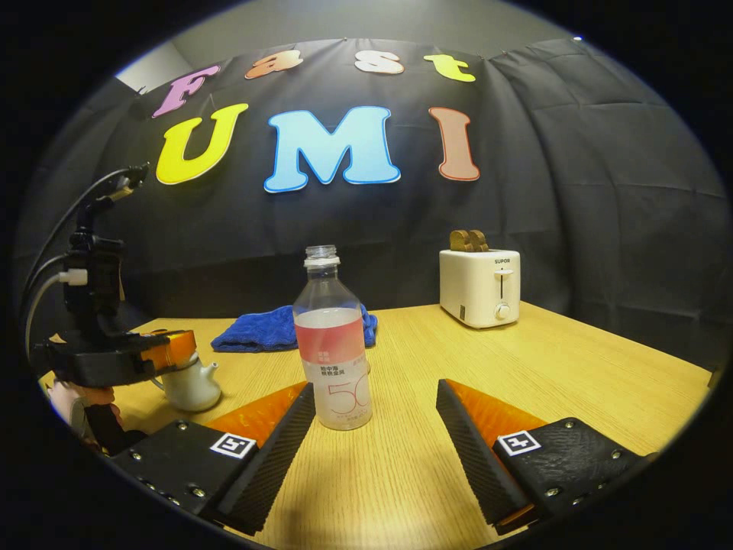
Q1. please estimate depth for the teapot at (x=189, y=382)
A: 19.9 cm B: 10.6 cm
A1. A: 19.9 cm

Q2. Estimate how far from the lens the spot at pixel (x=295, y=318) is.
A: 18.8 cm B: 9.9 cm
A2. A: 18.8 cm

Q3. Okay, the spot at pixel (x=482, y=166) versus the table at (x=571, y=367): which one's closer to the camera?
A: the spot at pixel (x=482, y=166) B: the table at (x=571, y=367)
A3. B: the table at (x=571, y=367)

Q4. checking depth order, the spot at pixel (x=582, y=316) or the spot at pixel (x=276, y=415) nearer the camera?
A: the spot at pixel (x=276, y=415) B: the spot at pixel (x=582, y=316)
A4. A: the spot at pixel (x=276, y=415)

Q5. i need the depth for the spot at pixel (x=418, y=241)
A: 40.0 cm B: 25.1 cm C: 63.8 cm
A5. C: 63.8 cm

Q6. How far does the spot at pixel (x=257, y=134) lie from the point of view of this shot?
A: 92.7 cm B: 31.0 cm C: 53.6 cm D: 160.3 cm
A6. C: 53.6 cm

